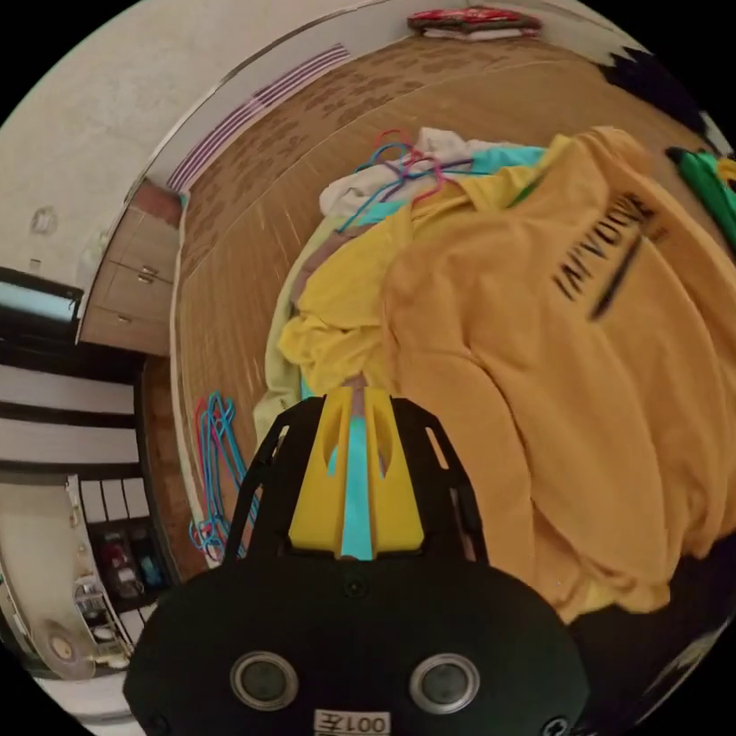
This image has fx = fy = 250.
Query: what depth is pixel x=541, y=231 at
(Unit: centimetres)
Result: Approximately 20.7 cm
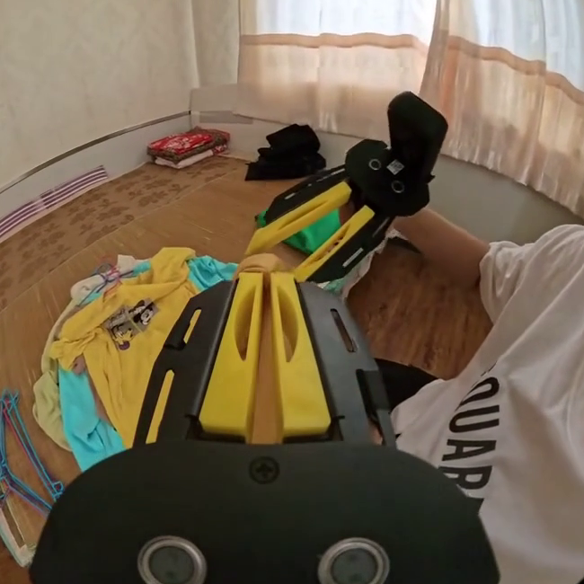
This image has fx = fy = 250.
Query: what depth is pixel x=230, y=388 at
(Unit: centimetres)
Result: Approximately 7.2 cm
